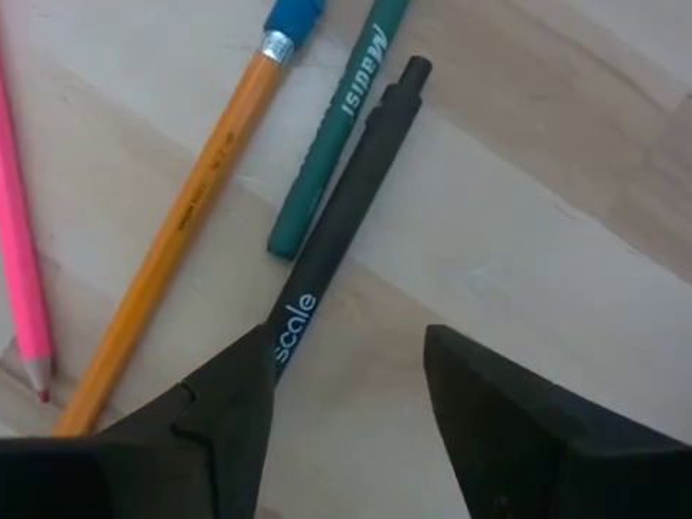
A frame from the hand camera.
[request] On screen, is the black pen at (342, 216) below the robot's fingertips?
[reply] No.
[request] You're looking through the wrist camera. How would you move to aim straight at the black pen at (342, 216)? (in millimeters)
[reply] Centering the claw on the black pen at (342, 216) means moving it 2 millimeters to the left and 26 millimeters up.
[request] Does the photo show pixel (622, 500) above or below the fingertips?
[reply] Pixel (622, 500) appears below the fingertips in the photo.
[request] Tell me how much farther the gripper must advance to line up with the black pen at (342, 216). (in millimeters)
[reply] The remaining forward travel before the fingers are even with the black pen at (342, 216) is 16 millimeters.
